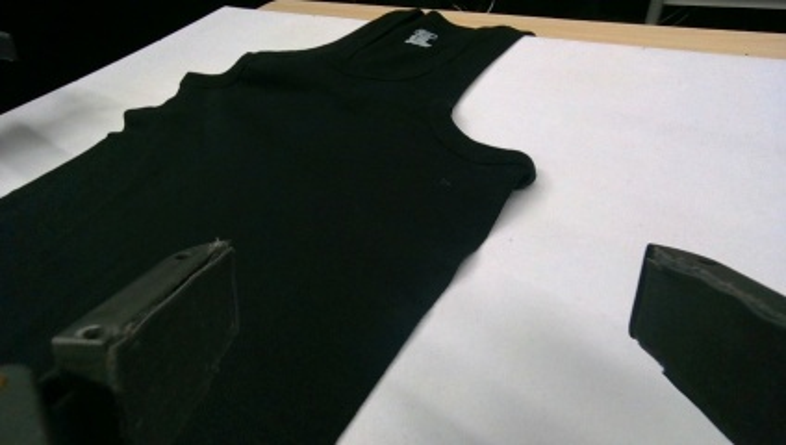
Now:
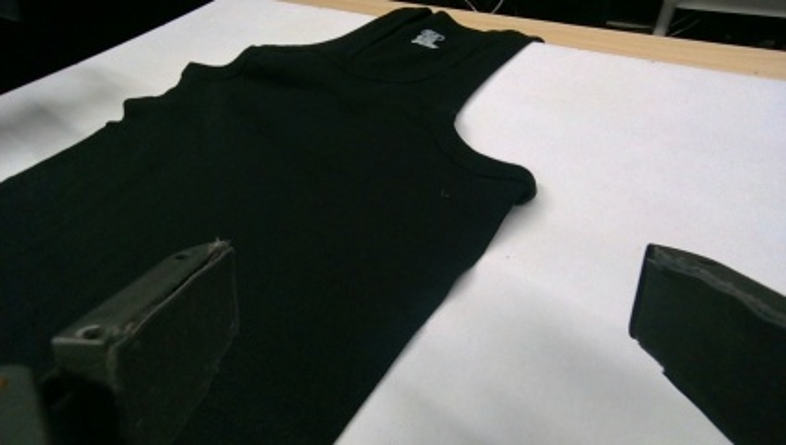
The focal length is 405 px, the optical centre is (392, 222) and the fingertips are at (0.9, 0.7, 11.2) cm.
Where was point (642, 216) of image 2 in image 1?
[641, 194]
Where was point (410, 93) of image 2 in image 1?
[406, 90]
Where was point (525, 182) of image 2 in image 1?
[524, 165]
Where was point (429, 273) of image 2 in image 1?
[433, 259]
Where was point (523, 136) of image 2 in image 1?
[520, 123]
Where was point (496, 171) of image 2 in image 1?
[495, 157]
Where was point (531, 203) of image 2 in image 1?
[530, 187]
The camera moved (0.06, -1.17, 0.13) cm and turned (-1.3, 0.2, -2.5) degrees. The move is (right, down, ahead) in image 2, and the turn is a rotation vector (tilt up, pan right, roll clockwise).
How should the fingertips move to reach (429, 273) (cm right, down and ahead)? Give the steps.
Same point in image 1: (433, 259)
Lens distortion: small
Without the rotation = (433, 259) rotated by (1.3, -0.2, 2.5) degrees = (430, 251)
Disparity in y = 251 - 273 = -22 px
Pixels from centre = 251 - 222 = 29 px
Depth = (focal length * move down - pixels from centre * move ahead) / disparity = (405 * (-1.17) - 29 * 0.13) / (-22) = (-473.85 - 3.77) / (-22) = -477.62 / (-22) = 21.7 cm
Right of the camera = (x - centre x) * depth / focal length = (429 - 392) * 21.7 / 405 = 2.0 cm
Down from the camera = (y - centre y) * depth / focal length = (273 - 222) * 21.7 / 405 = 2.7 cm
Offset = (right, down, depth) - fingertips = (2.0, 2.7, 21.7) - (0.9, 0.7, 11.2) = (1.1, 2.0, 10.5) cm
Is that point where the fingertips would close? no
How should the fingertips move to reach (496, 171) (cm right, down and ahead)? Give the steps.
Same point in image 1: (495, 157)
Lens distortion: small
Without the rotation = (495, 157) rotated by (1.3, -0.2, 2.5) degrees = (497, 152)
Disparity in y = 152 - 171 = -19 px
Pixels from centre = 152 - 222 = -70 px
Depth = (focal length * move down - pixels from centre * move ahead) / disparity = (405 * (-1.17) - (-70) * 0.13) / (-19) = (-473.85 - (-9.1)) / (-19) = -464.75 / (-19) = 24.5 cm
Right of the camera = (x - centre x) * depth / focal length = (496 - 392) * 24.5 / 405 = 6.3 cm
Down from the camera = (y - centre y) * depth / focal length = (171 - 222) * 24.5 / 405 = -3.1 cm
Offset = (right, down, depth) - fingertips = (6.3, -3.1, 24.5) - (0.9, 0.7, 11.2) = (5.4, -3.8, 13.3) cm
Is that point where the fingertips would close? no
